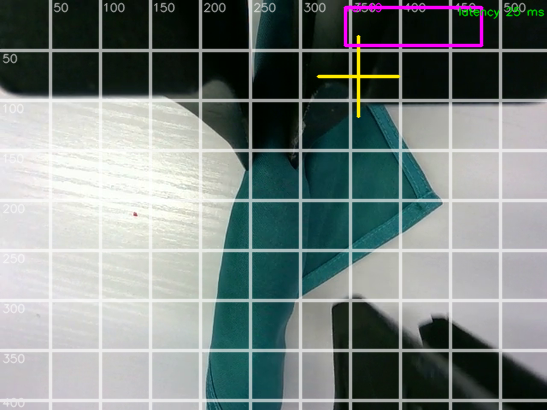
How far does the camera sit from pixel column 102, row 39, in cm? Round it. 3 centimeters
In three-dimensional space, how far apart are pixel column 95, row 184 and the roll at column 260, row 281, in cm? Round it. 9 centimeters
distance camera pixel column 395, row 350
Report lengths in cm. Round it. 9 centimeters
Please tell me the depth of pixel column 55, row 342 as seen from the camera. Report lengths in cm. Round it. 17 centimeters
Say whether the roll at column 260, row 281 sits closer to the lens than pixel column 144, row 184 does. Yes
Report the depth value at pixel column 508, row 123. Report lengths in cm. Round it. 16 centimeters
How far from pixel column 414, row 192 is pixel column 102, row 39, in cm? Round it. 16 centimeters
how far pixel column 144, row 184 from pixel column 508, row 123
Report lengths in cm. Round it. 18 centimeters
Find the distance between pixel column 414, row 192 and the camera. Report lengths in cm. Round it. 17 centimeters
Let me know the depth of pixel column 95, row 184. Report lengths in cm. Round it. 16 centimeters
